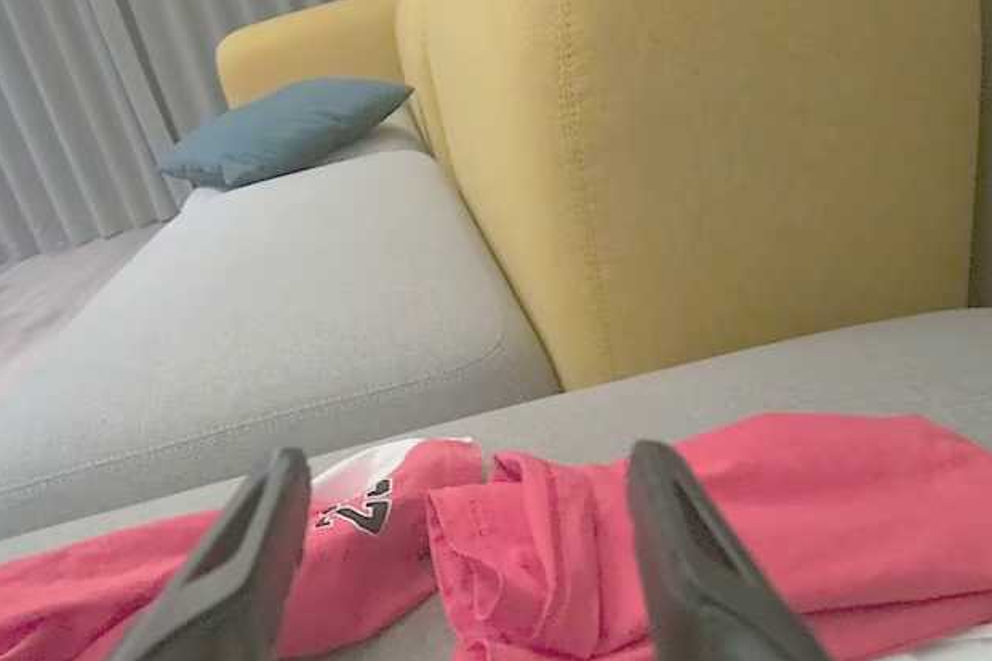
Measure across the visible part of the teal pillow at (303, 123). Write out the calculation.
Actual size ≈ 52.2 cm
Edges: (181, 177), (397, 83)
Size in the image = √((397 − 181)² + (177 − 83)²) = 236 px
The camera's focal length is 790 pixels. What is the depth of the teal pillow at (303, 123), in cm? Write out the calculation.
Depth = focal length × actual size / size in the image = 790 × 52.2 / 236 = 174.7 cm
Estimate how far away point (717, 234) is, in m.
0.537
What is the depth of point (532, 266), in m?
0.676
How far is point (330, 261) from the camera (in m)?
0.877
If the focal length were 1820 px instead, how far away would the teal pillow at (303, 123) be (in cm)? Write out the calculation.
Depth = focal length × actual size / size in the image = 1820 × 52.2 / 236 = 402.6 cm
